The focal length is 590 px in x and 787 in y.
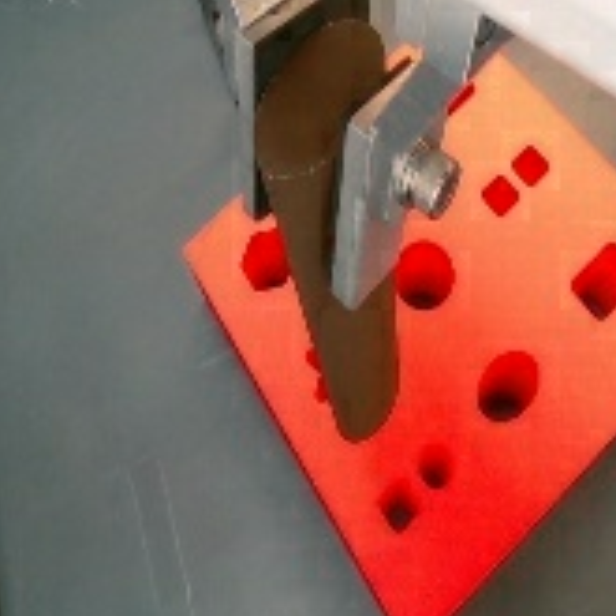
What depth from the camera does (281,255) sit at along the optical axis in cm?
39.5

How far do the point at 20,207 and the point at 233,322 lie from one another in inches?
9.30

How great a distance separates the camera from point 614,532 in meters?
0.337

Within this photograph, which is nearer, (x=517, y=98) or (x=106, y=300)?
(x=517, y=98)

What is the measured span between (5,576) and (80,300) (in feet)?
0.510

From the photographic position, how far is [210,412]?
0.393 metres

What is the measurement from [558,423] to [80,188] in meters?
0.376

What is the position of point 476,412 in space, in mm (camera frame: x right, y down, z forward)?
(91, 43, 320)

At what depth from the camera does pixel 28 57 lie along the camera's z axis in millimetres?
533

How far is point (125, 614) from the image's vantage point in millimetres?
355

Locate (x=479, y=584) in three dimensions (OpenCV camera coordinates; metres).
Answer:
(0.086, 0.104, 0.292)

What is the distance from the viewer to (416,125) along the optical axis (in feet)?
0.362

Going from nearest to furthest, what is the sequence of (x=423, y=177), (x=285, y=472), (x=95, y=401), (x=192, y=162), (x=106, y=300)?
(x=423, y=177) → (x=285, y=472) → (x=95, y=401) → (x=106, y=300) → (x=192, y=162)

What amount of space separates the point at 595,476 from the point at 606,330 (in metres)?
0.069

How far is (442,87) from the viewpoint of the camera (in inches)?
4.21

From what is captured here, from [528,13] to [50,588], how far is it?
38.7 centimetres

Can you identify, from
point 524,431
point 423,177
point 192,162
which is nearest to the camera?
point 423,177

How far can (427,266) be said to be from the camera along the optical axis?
1.224 feet

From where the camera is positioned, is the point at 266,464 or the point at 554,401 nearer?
the point at 554,401

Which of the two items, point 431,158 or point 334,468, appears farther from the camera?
point 334,468

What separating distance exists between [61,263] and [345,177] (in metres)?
0.386

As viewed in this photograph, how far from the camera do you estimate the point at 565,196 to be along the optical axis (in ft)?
1.175

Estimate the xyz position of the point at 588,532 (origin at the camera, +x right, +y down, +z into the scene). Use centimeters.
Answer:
(16.1, 9.7, 33.9)
